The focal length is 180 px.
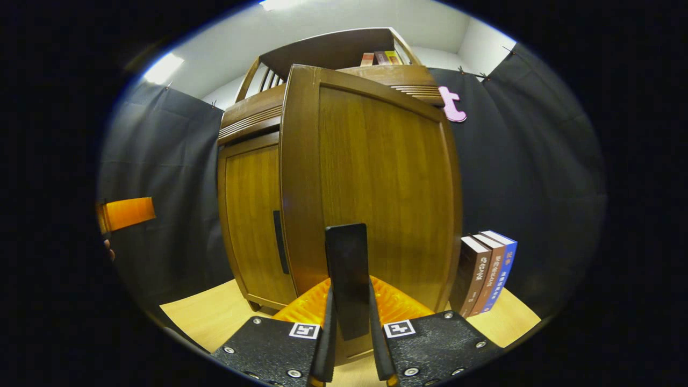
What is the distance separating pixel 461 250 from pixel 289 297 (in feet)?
1.57

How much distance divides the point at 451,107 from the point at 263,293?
1209 mm

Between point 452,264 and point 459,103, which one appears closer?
point 452,264

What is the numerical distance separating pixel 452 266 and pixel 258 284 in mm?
477

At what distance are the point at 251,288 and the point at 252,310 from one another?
16.6 centimetres

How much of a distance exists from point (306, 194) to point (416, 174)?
0.16 meters

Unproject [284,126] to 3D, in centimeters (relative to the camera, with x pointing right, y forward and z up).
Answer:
(-5.9, 14.6, 7.9)

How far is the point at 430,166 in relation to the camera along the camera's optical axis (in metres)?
0.24

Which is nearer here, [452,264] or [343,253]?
[343,253]

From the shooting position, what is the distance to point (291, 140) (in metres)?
0.15

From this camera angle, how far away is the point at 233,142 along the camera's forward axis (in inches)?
14.40

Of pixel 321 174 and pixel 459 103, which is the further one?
pixel 459 103

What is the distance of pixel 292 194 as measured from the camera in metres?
0.15

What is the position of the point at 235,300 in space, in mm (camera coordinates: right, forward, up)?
(-439, 456, -461)

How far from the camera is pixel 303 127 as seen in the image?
15.6 centimetres

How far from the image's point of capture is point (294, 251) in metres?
0.15

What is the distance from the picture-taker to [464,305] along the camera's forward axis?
27.7 cm

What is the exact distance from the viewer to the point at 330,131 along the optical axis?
0.570 ft

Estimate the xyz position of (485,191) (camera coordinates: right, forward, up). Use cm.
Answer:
(68.4, 63.7, 3.7)

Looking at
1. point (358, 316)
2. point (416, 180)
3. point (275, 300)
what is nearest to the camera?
point (358, 316)

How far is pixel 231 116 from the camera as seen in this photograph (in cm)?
35.9

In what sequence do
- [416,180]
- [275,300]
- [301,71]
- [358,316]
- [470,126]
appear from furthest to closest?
[470,126] > [275,300] > [416,180] > [301,71] > [358,316]

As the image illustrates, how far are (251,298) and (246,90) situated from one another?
824 mm
